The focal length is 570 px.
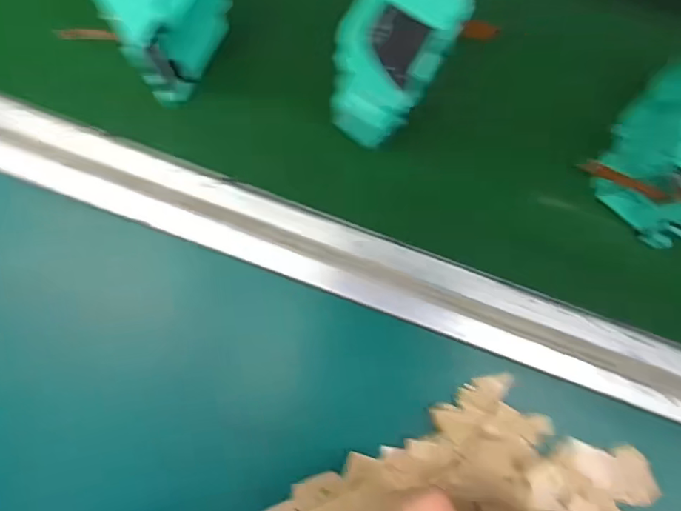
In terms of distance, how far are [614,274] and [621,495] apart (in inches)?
4.93

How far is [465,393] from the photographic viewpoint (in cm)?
32.0

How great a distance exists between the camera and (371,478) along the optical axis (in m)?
0.314

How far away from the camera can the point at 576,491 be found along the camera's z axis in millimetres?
318

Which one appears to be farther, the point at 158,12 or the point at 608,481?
the point at 608,481

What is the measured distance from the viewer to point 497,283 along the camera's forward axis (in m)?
0.340

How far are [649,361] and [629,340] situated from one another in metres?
0.015

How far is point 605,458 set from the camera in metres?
0.322

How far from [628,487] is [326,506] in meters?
0.166

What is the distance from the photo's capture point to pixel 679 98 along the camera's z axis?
0.285 m

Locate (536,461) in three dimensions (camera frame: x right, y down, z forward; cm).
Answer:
(10.6, 11.4, 31.9)

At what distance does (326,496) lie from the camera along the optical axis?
1.032 feet

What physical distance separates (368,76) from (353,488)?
21.7cm

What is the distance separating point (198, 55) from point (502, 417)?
26.4cm

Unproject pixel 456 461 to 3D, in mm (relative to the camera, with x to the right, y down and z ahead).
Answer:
(62, 113, 312)

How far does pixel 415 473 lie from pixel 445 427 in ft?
0.099

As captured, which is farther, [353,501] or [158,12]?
[353,501]

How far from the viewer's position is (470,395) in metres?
0.319

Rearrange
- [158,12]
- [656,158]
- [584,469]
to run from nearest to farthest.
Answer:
[158,12]
[656,158]
[584,469]

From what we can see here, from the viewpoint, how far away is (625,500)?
0.322 metres

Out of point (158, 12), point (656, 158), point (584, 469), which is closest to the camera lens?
point (158, 12)

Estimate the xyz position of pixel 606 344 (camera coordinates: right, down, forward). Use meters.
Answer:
(0.146, 0.051, 0.331)
